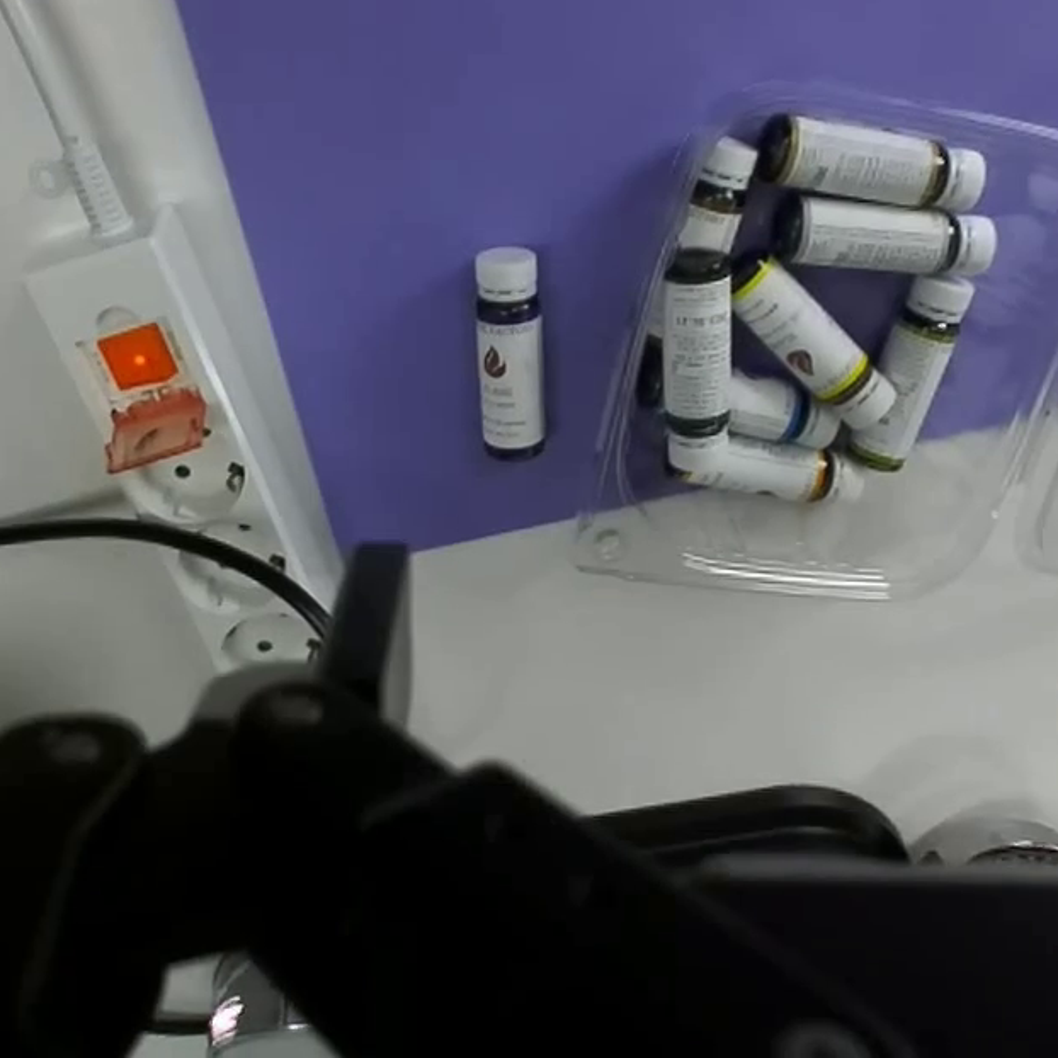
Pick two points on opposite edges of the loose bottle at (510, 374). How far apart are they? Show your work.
True size ~ 7.8 cm
Opposite edges: (504, 247), (514, 454)
Size in pixels = sqrt((514 - 504)**2 + (454 - 247)**2) = 207 px
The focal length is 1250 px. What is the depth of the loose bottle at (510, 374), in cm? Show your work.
Distance from the camera = focal length * true size / size in pixels = 1250 * 7.8 / 207 = 47.1 cm
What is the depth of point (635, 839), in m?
0.59
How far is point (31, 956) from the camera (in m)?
0.08
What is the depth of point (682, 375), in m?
0.44
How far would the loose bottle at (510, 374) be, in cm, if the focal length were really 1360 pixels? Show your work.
Distance from the camera = focal length * true size / size in pixels = 1360 * 7.8 / 207 = 51.2 cm
